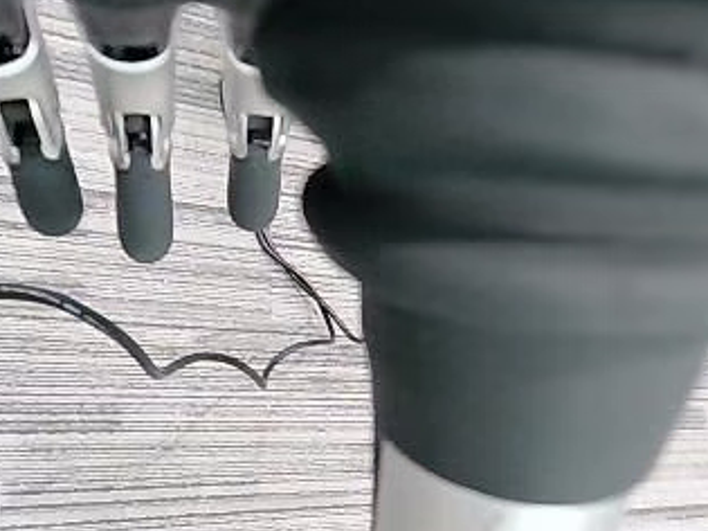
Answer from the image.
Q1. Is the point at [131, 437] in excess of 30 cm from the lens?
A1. Yes

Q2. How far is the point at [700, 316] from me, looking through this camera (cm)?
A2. Looks like 7.0 cm.

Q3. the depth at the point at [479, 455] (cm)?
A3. Depth: 6.8 cm.

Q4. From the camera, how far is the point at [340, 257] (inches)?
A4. It's about 2.9 in away.

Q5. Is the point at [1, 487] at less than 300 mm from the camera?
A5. No

